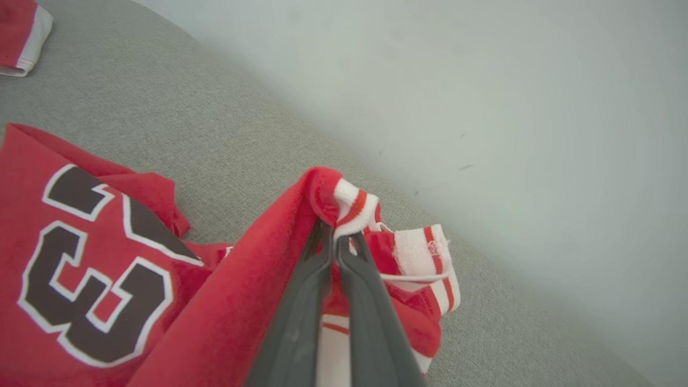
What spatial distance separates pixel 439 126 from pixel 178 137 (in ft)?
1.04

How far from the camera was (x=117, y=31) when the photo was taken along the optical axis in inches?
11.70

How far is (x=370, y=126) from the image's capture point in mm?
435

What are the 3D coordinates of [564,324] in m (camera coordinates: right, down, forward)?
(0.232, 0.142, 0.271)

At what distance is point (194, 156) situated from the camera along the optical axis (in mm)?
224

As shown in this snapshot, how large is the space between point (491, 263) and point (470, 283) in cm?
5.9

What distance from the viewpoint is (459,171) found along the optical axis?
15.33 inches

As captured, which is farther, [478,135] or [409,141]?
[409,141]

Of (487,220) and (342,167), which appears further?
(487,220)

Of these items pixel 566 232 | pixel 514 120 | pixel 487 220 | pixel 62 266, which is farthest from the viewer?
pixel 487 220

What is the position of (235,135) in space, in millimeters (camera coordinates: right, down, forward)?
(-105, -54, 257)

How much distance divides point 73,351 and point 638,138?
0.46 meters

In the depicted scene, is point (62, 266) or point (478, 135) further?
point (478, 135)

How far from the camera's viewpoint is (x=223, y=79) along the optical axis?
31.2cm

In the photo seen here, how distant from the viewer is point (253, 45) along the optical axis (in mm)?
486

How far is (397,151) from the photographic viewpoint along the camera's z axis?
432mm

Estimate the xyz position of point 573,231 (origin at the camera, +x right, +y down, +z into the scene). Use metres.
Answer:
(0.302, 0.053, 0.340)

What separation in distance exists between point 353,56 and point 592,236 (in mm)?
402

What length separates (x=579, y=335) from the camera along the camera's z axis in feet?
0.89

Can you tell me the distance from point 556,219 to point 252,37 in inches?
22.28

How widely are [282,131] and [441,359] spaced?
0.831 ft

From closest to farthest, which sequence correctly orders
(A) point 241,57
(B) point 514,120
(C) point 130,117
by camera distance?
1. (C) point 130,117
2. (B) point 514,120
3. (A) point 241,57

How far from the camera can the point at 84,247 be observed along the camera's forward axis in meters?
0.11
